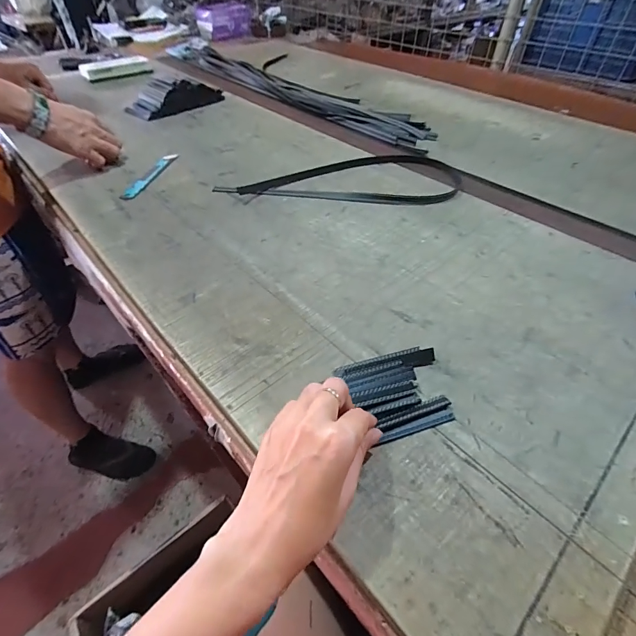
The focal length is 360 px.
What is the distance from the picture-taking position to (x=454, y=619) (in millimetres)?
225

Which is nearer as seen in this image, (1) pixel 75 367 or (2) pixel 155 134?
(2) pixel 155 134

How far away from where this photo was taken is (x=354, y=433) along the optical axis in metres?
0.228

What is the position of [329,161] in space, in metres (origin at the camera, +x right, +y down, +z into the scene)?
(0.021, -0.300, 0.691)

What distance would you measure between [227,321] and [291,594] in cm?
27.5

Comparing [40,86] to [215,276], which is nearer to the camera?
[215,276]

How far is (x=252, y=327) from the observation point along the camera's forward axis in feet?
1.278

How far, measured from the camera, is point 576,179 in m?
0.666

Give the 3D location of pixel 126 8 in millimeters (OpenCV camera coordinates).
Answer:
(-920, -1487, 1735)

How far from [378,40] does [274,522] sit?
179.1cm

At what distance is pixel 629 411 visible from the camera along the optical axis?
0.323 m

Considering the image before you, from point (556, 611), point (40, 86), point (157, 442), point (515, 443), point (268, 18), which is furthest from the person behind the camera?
point (268, 18)

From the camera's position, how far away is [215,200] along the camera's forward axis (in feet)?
1.901

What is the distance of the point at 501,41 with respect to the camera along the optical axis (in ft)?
3.896

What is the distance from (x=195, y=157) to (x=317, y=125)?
11.23 inches

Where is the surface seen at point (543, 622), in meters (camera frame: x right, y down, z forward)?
(0.139, 0.189, 0.223)

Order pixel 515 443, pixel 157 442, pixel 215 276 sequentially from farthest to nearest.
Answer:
1. pixel 157 442
2. pixel 215 276
3. pixel 515 443

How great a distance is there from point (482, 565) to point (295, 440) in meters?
0.154

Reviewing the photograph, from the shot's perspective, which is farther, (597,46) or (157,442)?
(597,46)

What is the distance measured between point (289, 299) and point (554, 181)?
0.566 metres

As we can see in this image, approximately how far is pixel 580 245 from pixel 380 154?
38.1cm

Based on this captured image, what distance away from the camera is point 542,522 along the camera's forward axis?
261mm

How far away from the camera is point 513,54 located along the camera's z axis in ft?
6.522
